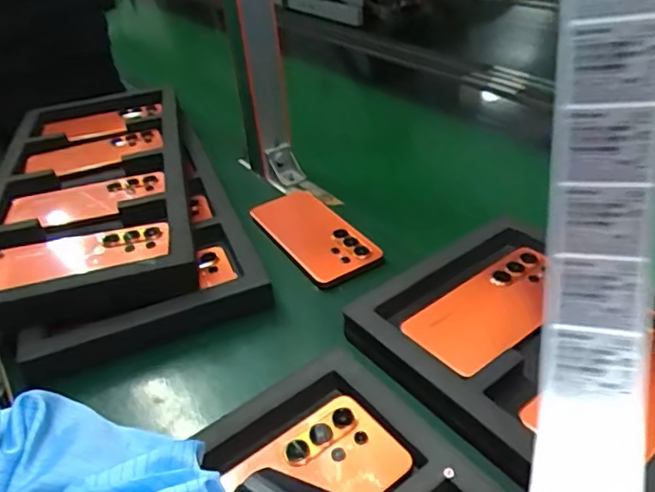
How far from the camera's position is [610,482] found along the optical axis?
254 millimetres

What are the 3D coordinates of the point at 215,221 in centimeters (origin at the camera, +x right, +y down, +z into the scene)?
(-11.9, -2.6, 59.9)

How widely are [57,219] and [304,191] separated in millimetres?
281

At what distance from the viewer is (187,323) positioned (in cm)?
50.3

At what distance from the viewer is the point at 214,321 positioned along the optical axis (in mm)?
509

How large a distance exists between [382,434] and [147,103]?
632 mm

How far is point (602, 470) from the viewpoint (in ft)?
0.85

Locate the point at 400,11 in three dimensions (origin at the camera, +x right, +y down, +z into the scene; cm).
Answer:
(18.9, -60.4, 145.9)

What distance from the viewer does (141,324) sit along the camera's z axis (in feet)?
1.62

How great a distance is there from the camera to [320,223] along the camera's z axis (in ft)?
2.04

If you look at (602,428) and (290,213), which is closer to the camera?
(602,428)

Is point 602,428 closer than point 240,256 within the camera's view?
Yes

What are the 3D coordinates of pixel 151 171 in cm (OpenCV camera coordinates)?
(-20.4, -8.6, 65.6)

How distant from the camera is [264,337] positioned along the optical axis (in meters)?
0.51

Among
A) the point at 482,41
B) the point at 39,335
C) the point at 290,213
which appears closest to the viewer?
the point at 39,335

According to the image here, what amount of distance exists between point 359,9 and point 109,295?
110.1cm

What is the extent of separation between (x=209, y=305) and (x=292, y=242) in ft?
0.42

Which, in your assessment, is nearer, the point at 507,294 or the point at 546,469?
the point at 546,469

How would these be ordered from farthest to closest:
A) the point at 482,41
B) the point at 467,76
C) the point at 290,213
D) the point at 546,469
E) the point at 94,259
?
the point at 482,41, the point at 467,76, the point at 290,213, the point at 94,259, the point at 546,469

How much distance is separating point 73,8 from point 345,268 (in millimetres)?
643

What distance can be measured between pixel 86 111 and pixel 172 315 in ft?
1.54

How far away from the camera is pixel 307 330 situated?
0.53 metres

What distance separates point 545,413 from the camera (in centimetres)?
28.3
